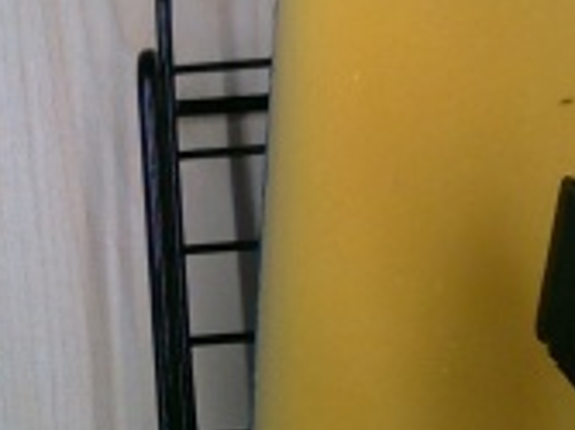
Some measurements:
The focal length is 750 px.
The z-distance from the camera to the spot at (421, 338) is 117 mm.
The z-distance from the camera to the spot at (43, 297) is 171 mm.
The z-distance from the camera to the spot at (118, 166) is 176 mm.
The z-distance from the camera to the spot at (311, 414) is 114 mm.
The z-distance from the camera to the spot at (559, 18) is 124 mm.
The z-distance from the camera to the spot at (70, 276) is 172 mm.
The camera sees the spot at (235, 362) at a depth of 176 mm.
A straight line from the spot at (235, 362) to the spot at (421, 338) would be 69 mm long.
